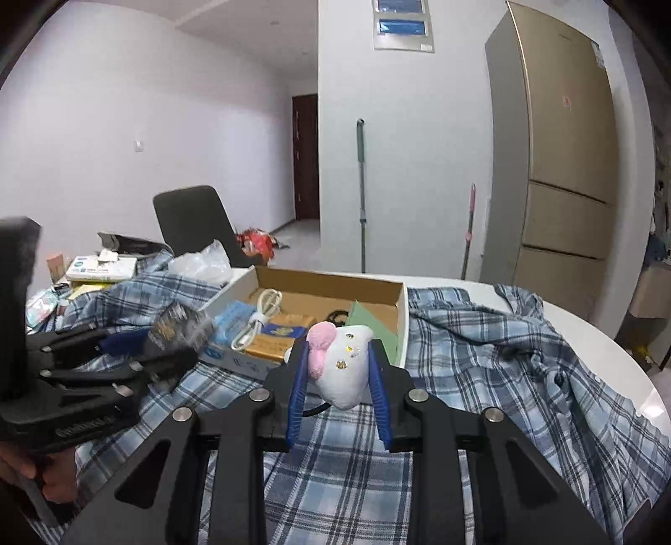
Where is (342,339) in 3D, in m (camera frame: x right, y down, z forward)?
(0.004, 0.028, 0.118)

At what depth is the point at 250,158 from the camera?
275.0 cm

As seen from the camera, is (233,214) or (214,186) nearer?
(214,186)

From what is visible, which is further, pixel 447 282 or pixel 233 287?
pixel 447 282

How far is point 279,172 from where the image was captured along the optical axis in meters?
3.518

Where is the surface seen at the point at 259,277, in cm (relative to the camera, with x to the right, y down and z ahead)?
(-12.1, -0.4, 40.9)

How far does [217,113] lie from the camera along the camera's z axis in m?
1.977

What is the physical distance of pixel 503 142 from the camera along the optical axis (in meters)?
0.884

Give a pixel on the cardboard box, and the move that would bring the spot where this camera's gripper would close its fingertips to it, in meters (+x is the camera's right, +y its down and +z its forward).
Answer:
(403, 310), offset (0.083, 0.001, 0.178)

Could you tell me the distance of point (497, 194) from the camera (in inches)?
41.41

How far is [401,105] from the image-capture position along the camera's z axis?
107.9 centimetres

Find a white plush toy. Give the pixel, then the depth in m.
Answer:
(346,371), 0.108 m

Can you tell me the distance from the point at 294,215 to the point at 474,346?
4.200 meters

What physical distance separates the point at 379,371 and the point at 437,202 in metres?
1.337

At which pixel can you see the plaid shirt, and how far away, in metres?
[503,356], 0.257 metres

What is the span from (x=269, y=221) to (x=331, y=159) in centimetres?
231.7

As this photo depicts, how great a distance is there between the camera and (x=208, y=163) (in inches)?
80.66

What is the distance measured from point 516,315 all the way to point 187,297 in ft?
1.514

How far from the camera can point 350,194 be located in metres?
1.340

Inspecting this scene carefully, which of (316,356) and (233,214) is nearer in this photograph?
(316,356)
